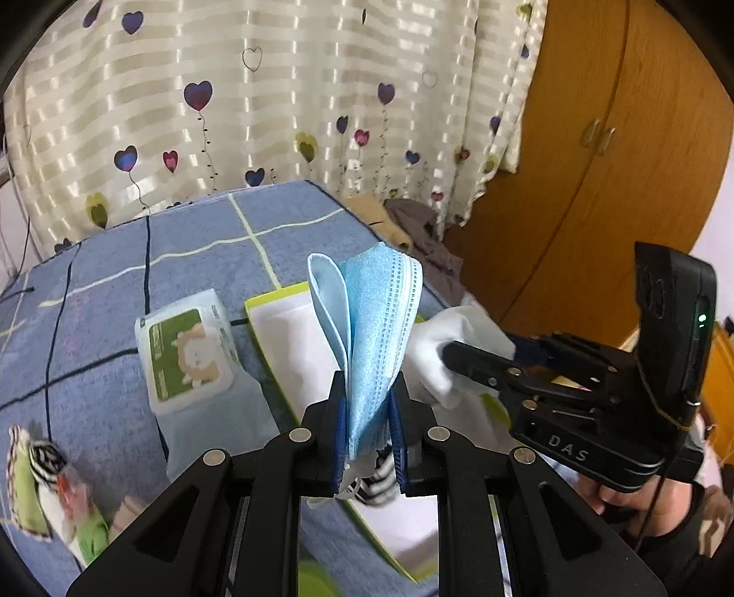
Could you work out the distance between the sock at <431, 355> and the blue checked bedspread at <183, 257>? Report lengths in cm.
around 34.6 cm
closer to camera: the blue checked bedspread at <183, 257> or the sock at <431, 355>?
the sock
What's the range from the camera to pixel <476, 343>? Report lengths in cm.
around 17.3 cm
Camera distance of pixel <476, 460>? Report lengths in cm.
around 6.2 cm
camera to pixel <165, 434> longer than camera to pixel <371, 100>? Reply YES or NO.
NO
